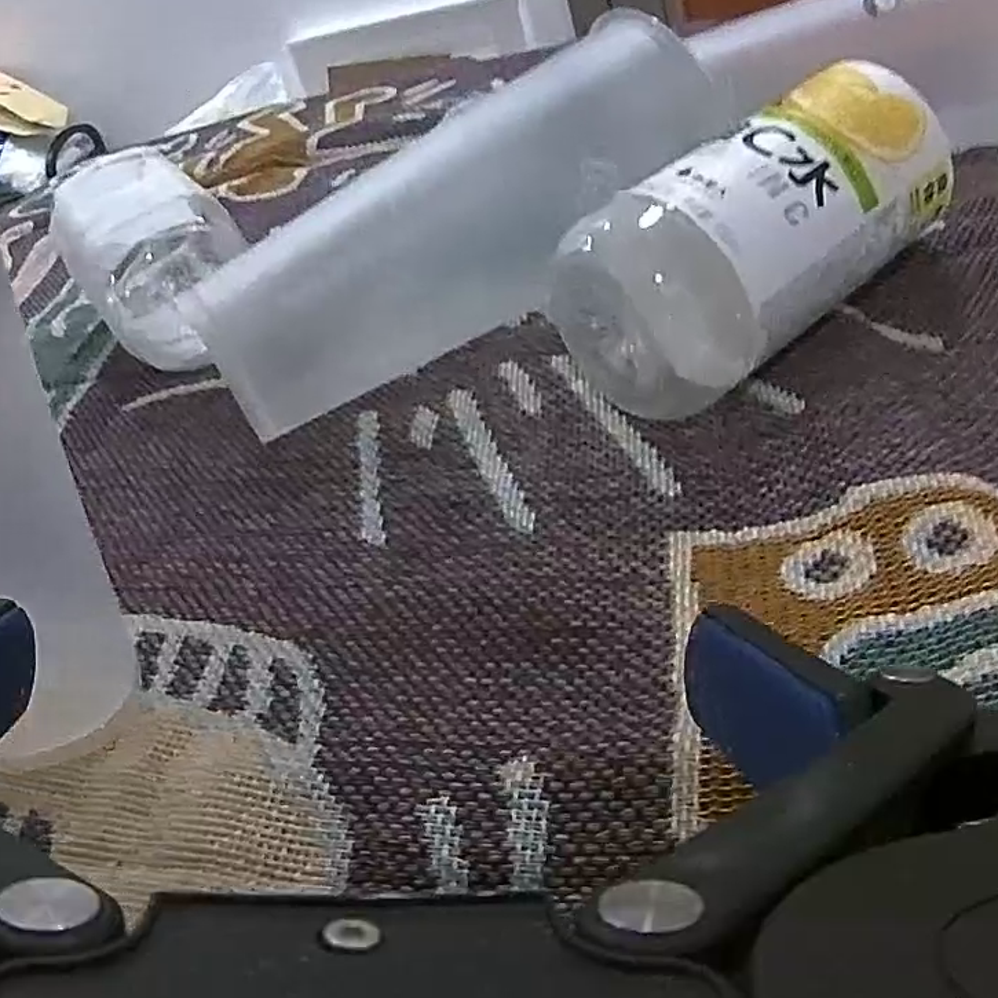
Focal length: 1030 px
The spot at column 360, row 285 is 1.5 inches above the tabletop.
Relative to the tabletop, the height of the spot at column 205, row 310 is 2.0 inches.
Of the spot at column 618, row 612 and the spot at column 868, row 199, the spot at column 618, row 612 is lower.
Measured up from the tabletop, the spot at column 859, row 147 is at 2.0 inches.
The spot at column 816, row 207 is 1.7 inches above the tabletop.
